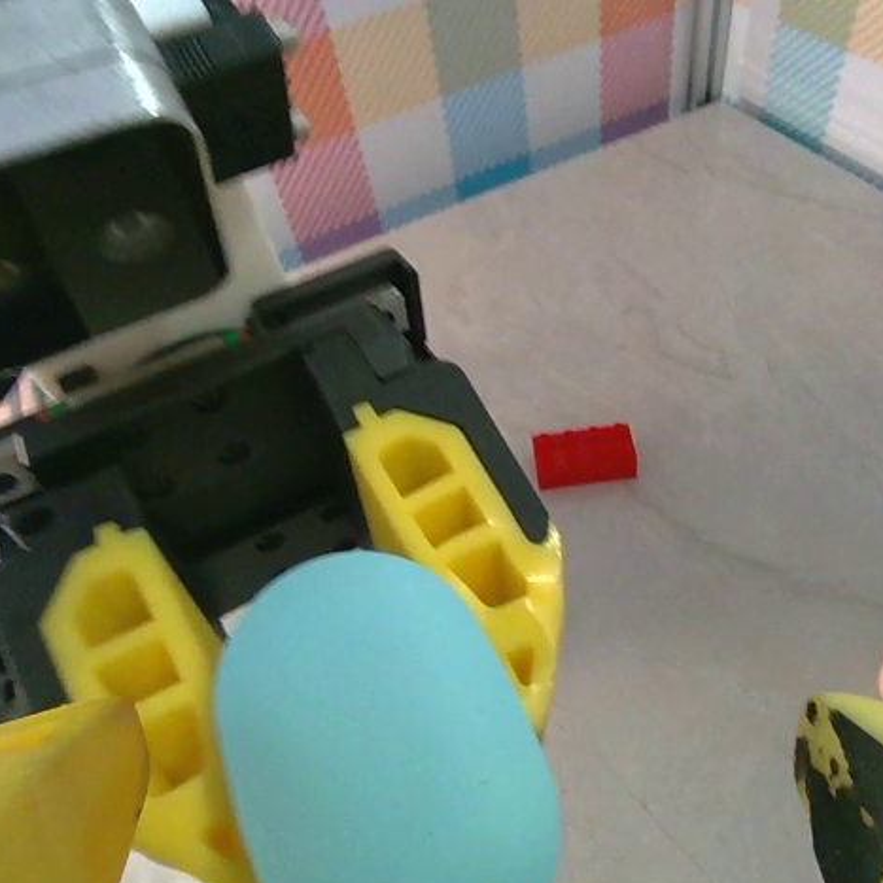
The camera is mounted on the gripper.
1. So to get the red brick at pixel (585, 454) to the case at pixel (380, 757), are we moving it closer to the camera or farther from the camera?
Closer.
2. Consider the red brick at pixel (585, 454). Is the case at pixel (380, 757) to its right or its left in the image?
Left.
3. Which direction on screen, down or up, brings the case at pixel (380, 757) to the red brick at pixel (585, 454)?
Up.
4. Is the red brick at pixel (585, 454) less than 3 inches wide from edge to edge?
Yes.
